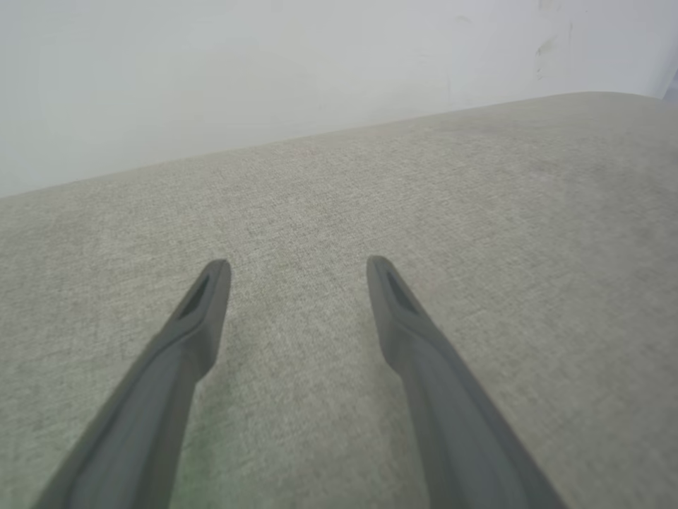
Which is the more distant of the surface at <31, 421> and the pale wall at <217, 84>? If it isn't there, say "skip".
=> The pale wall at <217, 84>
